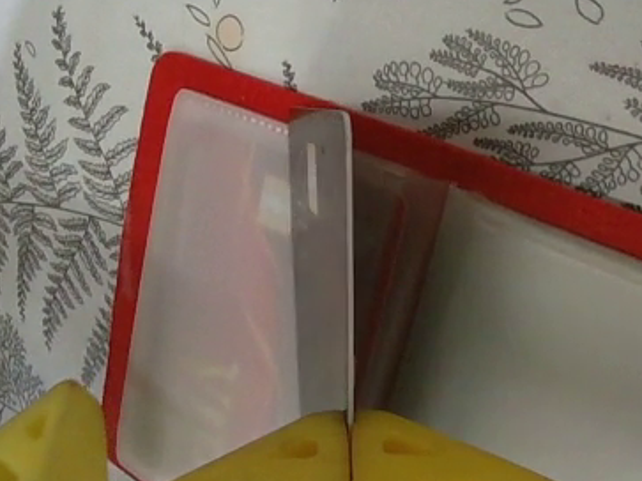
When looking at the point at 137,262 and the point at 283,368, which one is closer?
the point at 283,368

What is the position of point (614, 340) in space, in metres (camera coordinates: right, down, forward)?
(0.047, 0.016, 0.109)

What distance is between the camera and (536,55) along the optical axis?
4.26 inches

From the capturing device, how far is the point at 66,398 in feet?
0.495

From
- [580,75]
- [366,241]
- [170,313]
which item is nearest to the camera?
[580,75]

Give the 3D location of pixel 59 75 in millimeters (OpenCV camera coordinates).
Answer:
(-66, -42, 174)

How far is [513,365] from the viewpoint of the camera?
4.68 inches

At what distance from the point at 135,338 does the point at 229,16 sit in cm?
8.2

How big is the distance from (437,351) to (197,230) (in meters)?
0.059

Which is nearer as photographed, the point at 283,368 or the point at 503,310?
the point at 503,310

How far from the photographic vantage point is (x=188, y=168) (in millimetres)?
149

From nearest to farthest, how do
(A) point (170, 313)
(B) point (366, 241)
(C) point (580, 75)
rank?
(C) point (580, 75) → (B) point (366, 241) → (A) point (170, 313)

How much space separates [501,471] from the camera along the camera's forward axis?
74 mm

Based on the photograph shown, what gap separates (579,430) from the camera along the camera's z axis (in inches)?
4.57

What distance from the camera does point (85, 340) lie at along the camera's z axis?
188 millimetres

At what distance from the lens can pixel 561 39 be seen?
10.5 centimetres

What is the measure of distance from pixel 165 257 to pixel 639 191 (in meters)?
0.102

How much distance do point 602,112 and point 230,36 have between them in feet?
0.249

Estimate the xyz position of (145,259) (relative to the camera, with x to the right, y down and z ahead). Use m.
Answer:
(-0.041, 0.004, 0.163)

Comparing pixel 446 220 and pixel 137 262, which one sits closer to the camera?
pixel 446 220

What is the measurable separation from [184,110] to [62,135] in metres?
0.048

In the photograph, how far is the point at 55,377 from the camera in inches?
7.85

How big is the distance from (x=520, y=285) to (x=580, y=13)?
0.045 m
